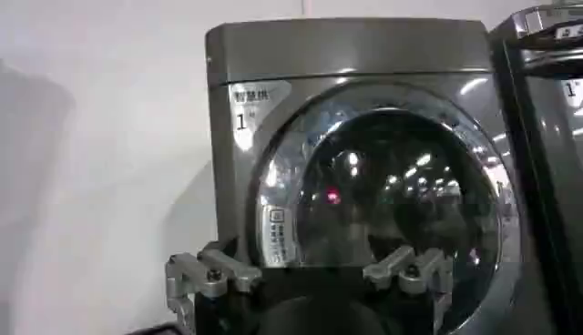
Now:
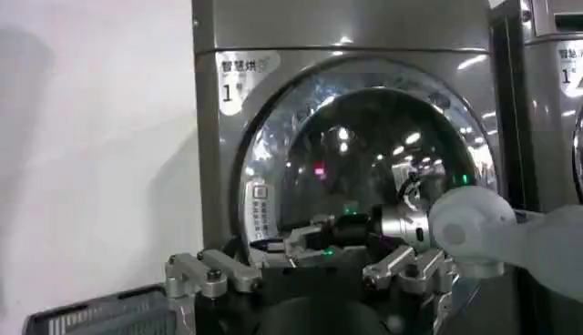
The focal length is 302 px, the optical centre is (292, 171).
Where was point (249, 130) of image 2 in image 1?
[263, 156]
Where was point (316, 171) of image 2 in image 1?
[330, 196]
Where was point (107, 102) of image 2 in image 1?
[122, 141]
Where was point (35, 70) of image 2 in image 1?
[55, 115]
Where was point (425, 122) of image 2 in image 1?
[436, 142]
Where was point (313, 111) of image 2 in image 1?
[324, 135]
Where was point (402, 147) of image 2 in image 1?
[414, 169]
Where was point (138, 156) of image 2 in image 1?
[151, 192]
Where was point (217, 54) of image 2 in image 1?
[230, 86]
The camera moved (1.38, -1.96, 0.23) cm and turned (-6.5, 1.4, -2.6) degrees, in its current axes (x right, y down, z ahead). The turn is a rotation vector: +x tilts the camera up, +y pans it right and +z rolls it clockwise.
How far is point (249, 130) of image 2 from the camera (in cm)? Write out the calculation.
Match in image 1: (263, 156)
Lens distortion: small
Corrected for the turn = (263, 156) rotated by (6.5, -1.4, 2.6) degrees = (257, 120)
Shift in y = 120 - 130 = -10 px
Pixels from centre = 120 - 171 = -51 px
Depth = (focal length * move down - pixels from centre * move ahead) / shift = (302 * (-1.96) - (-51) * 0.23) / (-10) = (-591.92 - (-11.73)) / (-10) = -580.19 / (-10) = 58.0 cm
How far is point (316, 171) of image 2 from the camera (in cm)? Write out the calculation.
Match in image 1: (330, 196)
Lens distortion: small
Corrected for the turn = (330, 196) rotated by (6.5, -1.4, 2.6) degrees = (322, 163)
Shift in y = 163 - 171 = -8 px, too small to triangulate
Depth ~ 62.4 cm
